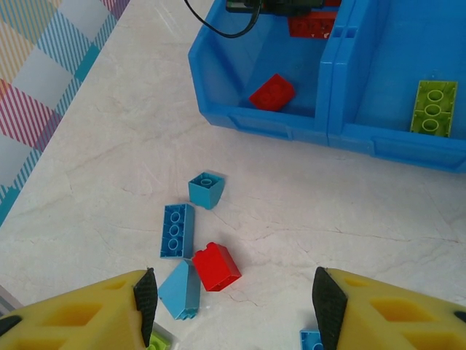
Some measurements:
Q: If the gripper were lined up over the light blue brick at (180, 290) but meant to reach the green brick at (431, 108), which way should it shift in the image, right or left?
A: right
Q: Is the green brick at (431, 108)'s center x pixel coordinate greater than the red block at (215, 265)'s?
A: yes
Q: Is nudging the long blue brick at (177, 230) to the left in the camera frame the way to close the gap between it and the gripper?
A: no
